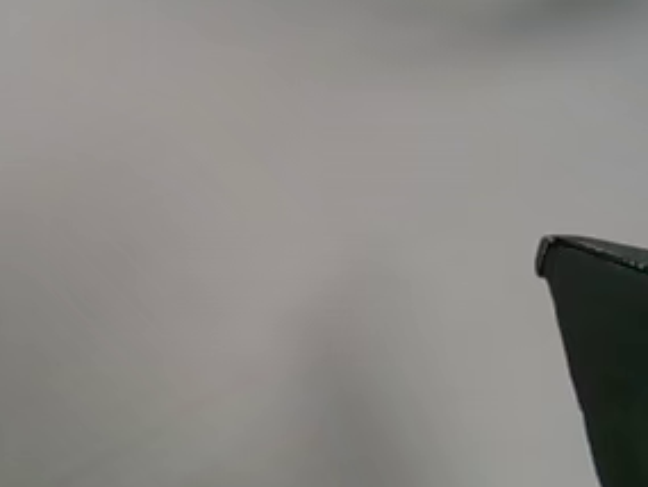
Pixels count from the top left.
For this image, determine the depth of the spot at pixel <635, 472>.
90 mm
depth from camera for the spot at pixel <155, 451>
145 mm
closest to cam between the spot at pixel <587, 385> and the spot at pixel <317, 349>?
the spot at pixel <587, 385>
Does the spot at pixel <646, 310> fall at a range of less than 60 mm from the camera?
no
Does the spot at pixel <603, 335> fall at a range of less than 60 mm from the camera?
no
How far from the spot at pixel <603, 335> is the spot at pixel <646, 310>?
9 mm
